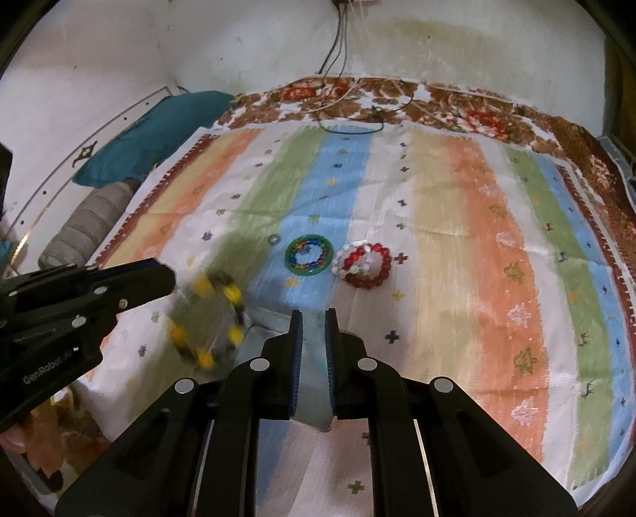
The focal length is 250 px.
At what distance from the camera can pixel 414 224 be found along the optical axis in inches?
14.04

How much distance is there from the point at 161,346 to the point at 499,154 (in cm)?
82.9

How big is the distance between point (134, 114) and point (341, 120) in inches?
36.43

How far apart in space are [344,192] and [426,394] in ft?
1.31

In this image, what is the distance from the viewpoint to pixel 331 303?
301mm

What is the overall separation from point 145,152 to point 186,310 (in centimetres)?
62.4

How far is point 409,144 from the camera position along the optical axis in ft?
1.67

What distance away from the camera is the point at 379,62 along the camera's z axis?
2.179ft

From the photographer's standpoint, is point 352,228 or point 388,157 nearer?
point 352,228

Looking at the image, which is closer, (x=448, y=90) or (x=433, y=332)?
(x=433, y=332)

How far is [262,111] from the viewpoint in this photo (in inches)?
29.79

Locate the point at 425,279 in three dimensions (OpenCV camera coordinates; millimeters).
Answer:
(140, 26, 297)

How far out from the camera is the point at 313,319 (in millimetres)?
290

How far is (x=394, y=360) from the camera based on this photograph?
241mm

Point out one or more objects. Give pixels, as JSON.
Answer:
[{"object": "grey striped bolster", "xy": [87, 226]}]

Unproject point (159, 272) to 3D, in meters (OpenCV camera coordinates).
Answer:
(-0.087, 0.007, 0.115)

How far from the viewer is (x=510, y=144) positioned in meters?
0.50

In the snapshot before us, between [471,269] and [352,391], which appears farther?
[471,269]
